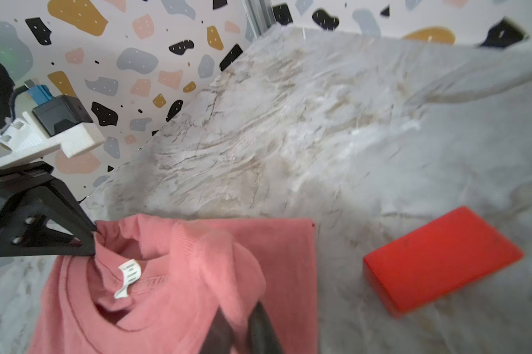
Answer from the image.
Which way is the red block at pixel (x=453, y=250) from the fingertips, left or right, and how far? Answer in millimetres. 103 millimetres right
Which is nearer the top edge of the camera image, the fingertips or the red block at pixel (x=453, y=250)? the red block at pixel (x=453, y=250)
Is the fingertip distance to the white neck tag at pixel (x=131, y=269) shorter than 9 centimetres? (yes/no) no
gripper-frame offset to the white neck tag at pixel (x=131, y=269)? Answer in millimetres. 105 millimetres left, then 66 millimetres down, then 87 millimetres forward
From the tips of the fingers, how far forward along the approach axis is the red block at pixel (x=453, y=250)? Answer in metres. approximately 0.019 metres
